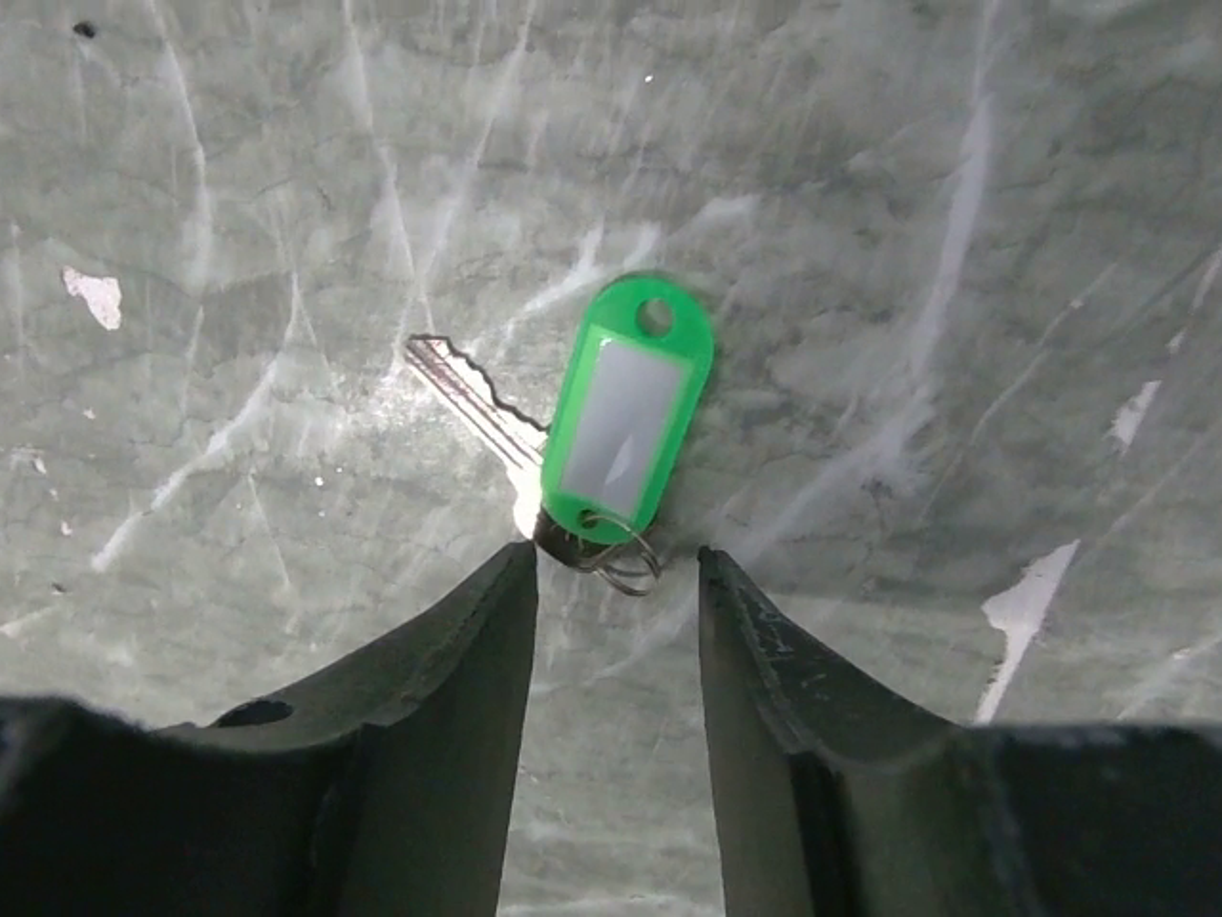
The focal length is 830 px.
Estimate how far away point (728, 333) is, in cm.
13.1
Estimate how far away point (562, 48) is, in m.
0.117
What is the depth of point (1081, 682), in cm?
14.7
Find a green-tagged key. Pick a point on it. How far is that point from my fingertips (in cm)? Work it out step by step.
Where the fingertips would meet: at (617, 560), depth ≈ 14.9 cm
Green-tagged key: at (644, 344), depth ≈ 13.2 cm
Forward = object depth - fingertip depth = 13.2 - 14.9 = -1.7 cm
Right of the fingertips ≈ 0.5 cm
Down from the fingertips ≈ -3.6 cm
Straight-line distance = √(forward² + right² + down²) = √((-1.7)² + 0.5² + (-3.6)²) = 4.0 cm
